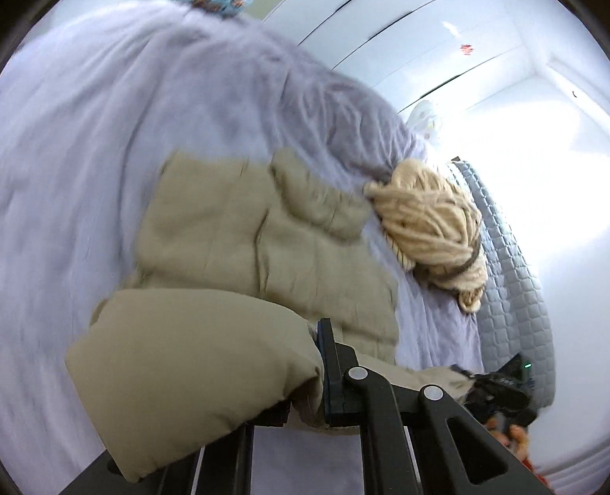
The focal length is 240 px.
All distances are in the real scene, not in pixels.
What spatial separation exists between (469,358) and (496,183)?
1527mm

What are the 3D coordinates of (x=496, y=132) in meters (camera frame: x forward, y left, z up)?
(1.548, -1.758, 1.117)

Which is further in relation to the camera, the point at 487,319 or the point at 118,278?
the point at 487,319

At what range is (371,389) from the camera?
72 mm

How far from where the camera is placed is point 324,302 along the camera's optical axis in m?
0.375

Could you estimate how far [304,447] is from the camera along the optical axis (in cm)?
26.8

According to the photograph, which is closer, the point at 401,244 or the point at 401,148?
the point at 401,244

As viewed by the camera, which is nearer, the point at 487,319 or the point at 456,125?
the point at 487,319

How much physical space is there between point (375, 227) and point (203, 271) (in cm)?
55.2

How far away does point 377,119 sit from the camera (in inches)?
29.33

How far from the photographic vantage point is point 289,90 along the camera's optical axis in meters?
0.579

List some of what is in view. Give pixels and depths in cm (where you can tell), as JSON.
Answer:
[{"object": "tan puffy coat", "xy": [242, 239], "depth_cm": 32.0}, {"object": "purple bed", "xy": [69, 152]}]

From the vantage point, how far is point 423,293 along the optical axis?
776 millimetres

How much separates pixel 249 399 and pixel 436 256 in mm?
711

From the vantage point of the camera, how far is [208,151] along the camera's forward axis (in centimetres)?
37.1

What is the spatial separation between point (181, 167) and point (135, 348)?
276 mm

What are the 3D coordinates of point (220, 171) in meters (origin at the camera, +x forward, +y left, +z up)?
(0.326, 0.122, 0.111)

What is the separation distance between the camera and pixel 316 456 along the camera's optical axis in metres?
0.266
